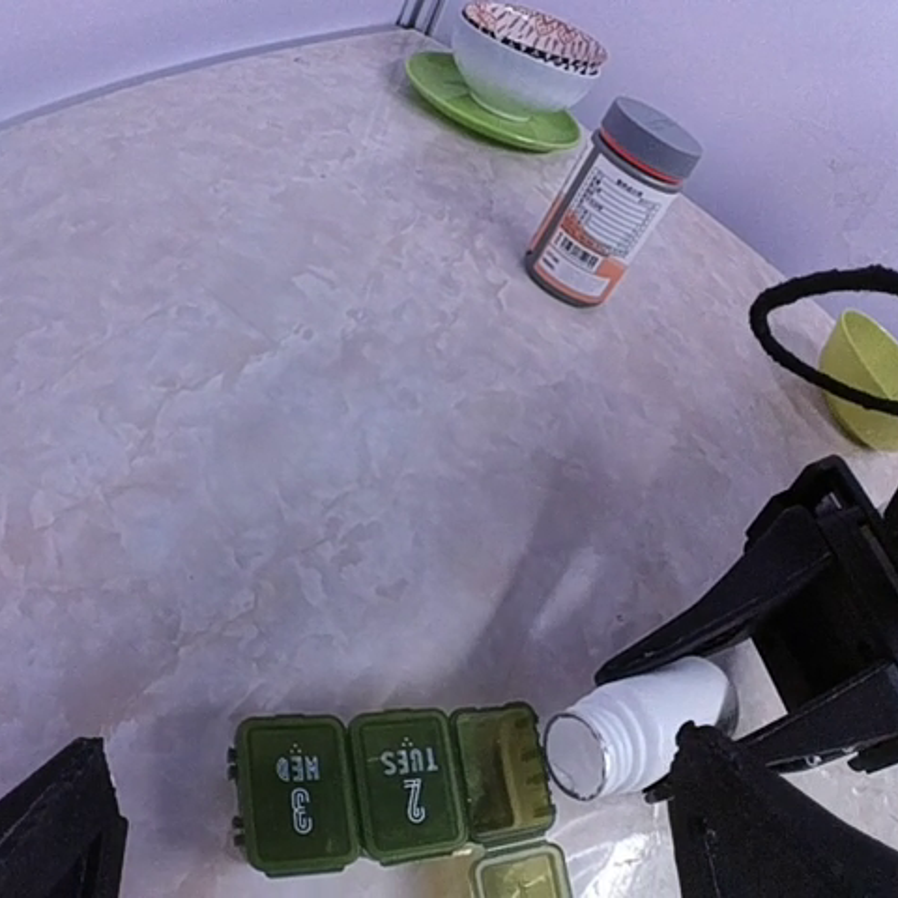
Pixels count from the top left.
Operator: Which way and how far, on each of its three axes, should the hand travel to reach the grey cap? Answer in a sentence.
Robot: Shift 0.121 m to the right, 0.101 m up and 0.239 m forward.
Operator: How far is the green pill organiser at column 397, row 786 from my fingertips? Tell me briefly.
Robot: Estimated at 0.070 m.
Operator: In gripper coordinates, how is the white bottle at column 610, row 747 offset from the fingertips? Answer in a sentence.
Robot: It's 0.056 m to the right, 0.047 m down and 0.039 m forward.
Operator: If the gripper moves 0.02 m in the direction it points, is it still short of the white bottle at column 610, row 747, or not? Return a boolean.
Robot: True
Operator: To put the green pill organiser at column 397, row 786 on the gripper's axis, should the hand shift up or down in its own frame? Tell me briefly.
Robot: You'd move down.
